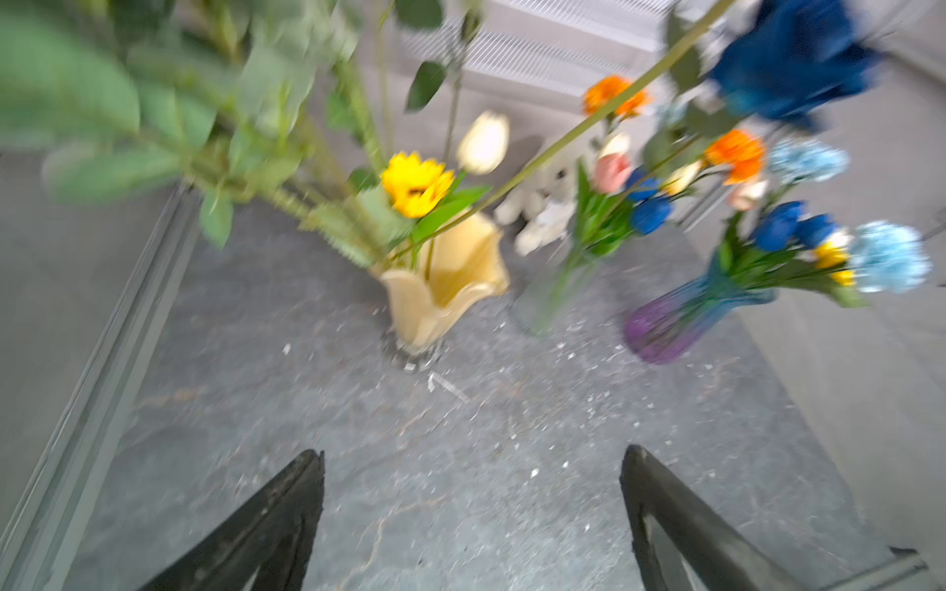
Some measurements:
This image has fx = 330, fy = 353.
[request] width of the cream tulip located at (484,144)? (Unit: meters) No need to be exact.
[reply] About 0.03 m.
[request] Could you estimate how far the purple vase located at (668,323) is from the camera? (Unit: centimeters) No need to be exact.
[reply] About 58 cm.
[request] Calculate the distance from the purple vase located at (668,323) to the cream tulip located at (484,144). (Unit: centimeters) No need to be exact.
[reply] About 49 cm.
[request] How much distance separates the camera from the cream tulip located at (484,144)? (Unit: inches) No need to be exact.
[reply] About 10 in.
